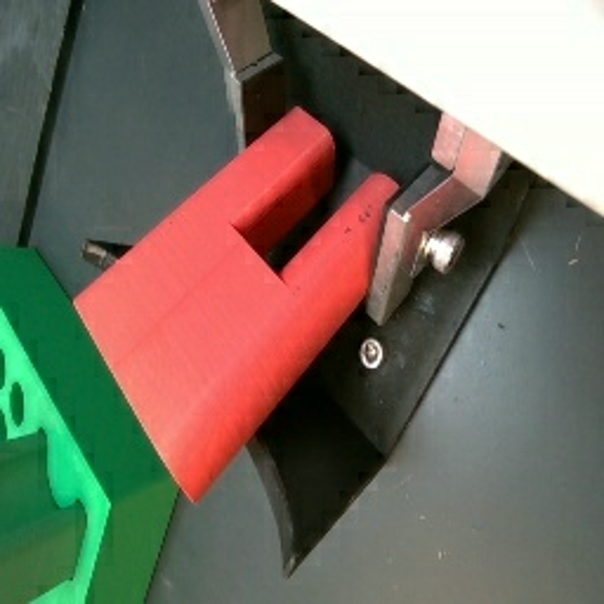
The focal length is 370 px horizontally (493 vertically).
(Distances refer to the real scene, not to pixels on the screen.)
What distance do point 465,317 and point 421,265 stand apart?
0.084ft

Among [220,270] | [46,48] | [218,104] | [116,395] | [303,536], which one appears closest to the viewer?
[303,536]

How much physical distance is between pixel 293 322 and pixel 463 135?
0.211 ft

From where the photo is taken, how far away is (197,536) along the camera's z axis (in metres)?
0.220

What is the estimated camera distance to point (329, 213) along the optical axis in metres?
0.164

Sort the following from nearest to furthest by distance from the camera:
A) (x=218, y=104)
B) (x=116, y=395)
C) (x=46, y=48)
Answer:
(x=218, y=104) → (x=116, y=395) → (x=46, y=48)

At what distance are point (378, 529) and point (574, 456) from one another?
0.077 metres

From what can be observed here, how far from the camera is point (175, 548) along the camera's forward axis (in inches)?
9.10

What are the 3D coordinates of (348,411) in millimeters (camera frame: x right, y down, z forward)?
(23, 35, 159)

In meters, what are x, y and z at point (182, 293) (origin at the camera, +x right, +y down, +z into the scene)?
(-0.036, -0.003, 0.120)

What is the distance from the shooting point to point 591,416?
121mm

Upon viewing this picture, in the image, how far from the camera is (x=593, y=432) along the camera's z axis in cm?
12.1

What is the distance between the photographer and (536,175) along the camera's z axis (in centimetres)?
12.8

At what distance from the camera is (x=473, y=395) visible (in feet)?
0.458

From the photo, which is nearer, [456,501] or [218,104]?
[456,501]

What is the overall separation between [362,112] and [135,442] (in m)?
0.185

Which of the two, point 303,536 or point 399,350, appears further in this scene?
point 399,350

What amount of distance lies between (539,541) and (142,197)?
0.820ft

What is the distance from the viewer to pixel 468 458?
0.141 meters

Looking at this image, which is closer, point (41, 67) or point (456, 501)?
point (456, 501)

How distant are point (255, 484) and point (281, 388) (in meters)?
0.096

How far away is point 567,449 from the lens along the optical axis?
0.124 metres

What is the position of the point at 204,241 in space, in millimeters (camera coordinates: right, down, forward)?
(-32, -17, 130)
